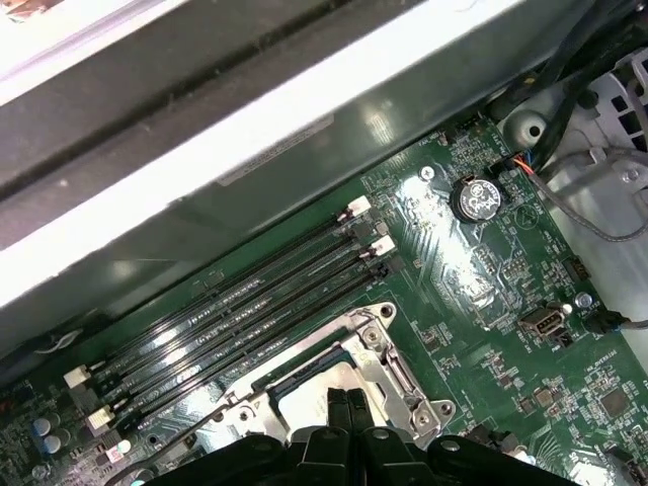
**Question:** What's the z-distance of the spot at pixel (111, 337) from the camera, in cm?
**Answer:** It's roughly 18.7cm from the lens.

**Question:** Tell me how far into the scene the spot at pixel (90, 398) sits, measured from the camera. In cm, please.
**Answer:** I'd estimate 16.8cm.

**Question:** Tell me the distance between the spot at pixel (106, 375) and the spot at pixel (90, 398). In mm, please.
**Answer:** I'd say 15mm.

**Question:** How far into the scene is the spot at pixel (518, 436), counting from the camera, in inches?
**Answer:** 7.7in or so.

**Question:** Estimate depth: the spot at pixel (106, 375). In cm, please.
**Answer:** Estimated at 18.2cm.

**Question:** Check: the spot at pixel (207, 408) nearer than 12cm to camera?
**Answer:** No.

